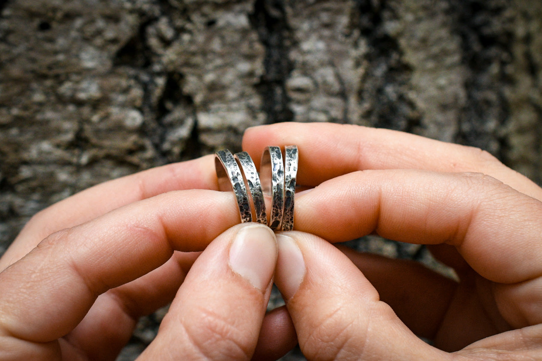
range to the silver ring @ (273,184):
4.1 in
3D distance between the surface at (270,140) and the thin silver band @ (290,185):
0.9 in
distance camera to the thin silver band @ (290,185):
4.1 in
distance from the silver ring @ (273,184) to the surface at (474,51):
3.7 in
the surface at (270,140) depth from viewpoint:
4.8 in
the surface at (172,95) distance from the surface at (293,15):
1.8 in
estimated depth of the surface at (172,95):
5.5 in
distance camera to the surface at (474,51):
5.9 in
